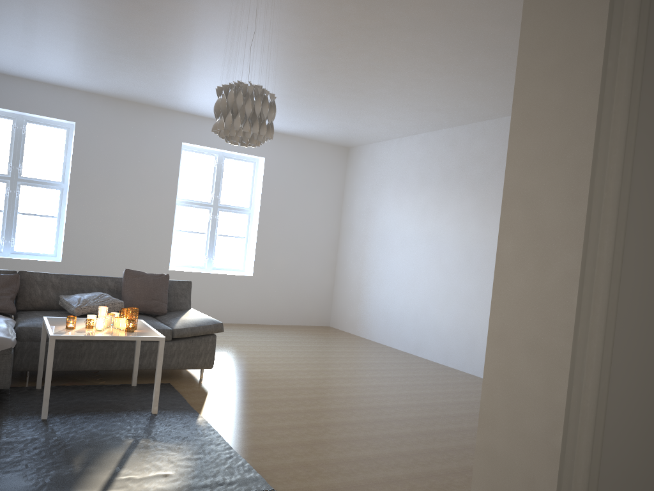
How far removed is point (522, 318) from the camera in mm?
789

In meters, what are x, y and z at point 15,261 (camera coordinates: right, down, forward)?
(-3.67, 0.09, 6.66)

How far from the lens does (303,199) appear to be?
334 inches

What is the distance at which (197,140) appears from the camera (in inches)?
301

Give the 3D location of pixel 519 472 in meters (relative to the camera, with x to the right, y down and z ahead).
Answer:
(0.26, 0.30, 0.77)

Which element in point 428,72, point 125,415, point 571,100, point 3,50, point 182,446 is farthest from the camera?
point 3,50

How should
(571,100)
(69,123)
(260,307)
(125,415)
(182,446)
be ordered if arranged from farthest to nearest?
1. (260,307)
2. (69,123)
3. (125,415)
4. (182,446)
5. (571,100)

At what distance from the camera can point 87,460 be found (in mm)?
2812

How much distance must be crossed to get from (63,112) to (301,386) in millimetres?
4557

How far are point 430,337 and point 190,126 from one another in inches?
164

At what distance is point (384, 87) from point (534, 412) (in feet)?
16.5

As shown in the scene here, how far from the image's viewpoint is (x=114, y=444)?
3.06 metres

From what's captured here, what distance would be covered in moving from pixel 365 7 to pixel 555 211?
11.0ft

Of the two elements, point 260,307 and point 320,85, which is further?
point 260,307

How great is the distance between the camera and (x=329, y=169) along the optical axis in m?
8.67

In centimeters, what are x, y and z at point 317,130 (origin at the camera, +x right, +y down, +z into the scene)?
(-13, -169, 772)

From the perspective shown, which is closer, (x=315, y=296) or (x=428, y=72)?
(x=428, y=72)

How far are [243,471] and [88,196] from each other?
5.17 metres

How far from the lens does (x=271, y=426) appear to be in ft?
12.1

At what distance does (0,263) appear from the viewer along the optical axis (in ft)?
21.6

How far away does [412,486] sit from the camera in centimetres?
294

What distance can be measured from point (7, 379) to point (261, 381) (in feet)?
6.43
